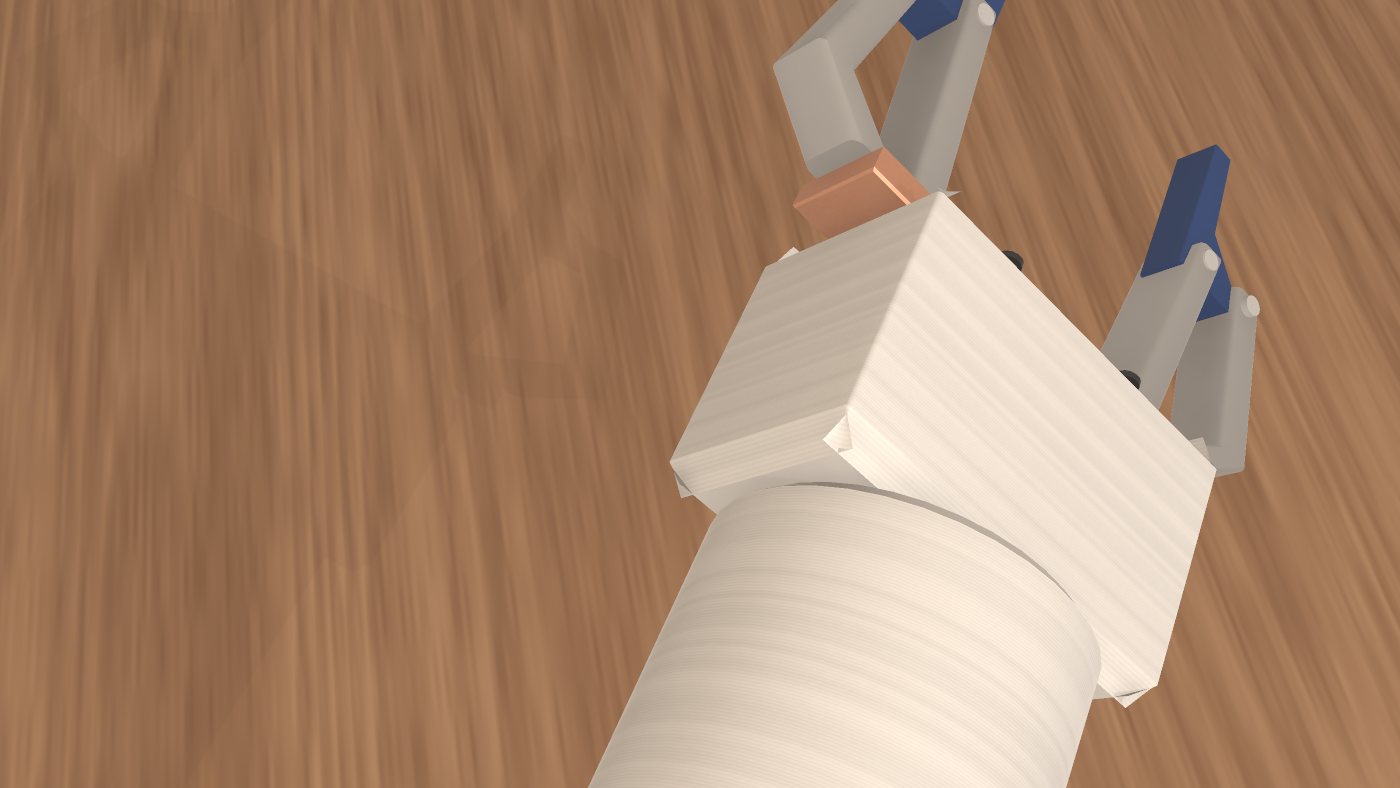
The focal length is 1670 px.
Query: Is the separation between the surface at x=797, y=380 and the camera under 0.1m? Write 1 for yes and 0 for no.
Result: 0
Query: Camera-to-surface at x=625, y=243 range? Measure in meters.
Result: Roughly 0.596m.
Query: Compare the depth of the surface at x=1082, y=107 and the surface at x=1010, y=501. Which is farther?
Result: the surface at x=1082, y=107
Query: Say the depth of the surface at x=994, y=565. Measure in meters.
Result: Approximately 0.248m.
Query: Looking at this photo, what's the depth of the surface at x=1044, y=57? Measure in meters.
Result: Approximately 0.648m.
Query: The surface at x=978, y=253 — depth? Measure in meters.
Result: Estimated at 0.277m.
